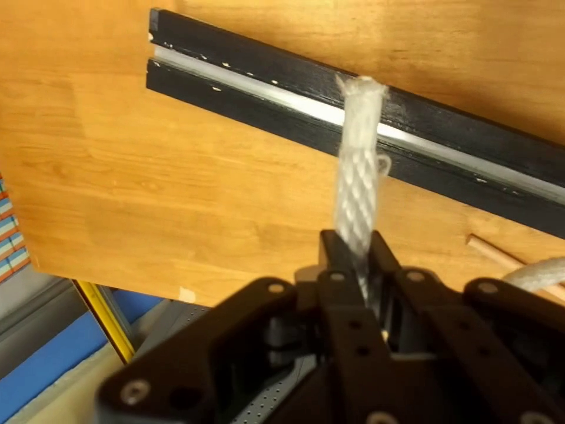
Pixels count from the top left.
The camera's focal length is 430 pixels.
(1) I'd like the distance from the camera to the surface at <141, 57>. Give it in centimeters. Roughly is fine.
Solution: 44 centimeters.
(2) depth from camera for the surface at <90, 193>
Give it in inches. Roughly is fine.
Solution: 21 inches.
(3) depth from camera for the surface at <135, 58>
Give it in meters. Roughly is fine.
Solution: 0.44 meters.
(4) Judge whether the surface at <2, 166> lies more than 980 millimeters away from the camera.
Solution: No.
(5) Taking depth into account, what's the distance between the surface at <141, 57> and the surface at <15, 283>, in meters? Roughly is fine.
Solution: 0.89 meters.
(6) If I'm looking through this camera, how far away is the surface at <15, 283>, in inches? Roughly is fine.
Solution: 42 inches.
